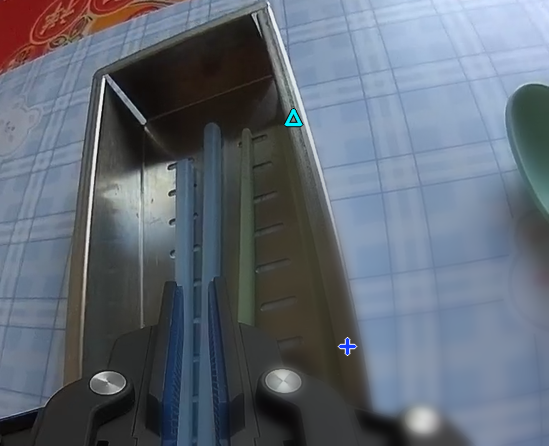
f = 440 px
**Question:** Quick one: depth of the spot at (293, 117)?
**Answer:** 6.0 inches

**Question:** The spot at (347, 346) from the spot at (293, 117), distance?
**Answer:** 3.2 inches

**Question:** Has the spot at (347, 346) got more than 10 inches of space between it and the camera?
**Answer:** no

